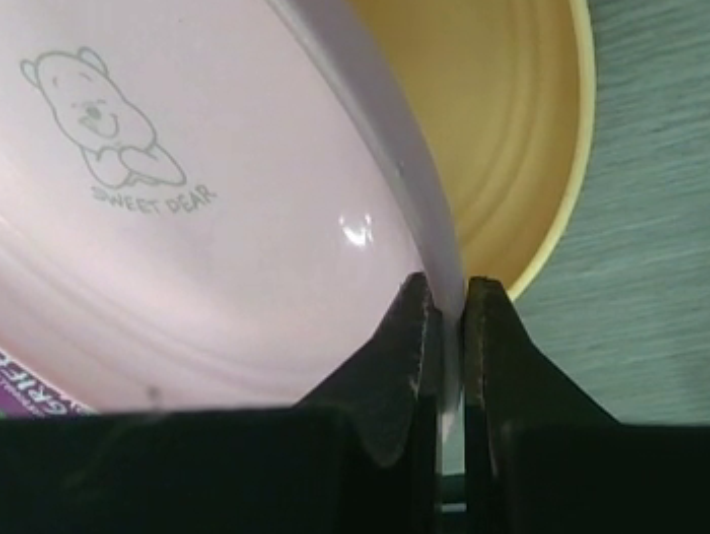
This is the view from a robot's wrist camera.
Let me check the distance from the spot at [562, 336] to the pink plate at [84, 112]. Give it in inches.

5.8 inches

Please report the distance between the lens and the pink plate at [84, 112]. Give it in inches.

7.0 inches

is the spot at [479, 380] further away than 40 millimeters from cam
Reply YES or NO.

YES

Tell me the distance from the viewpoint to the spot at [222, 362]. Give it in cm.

22.0 centimeters

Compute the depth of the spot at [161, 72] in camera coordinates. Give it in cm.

15.4 centimeters

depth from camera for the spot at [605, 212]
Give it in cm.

20.8 centimeters

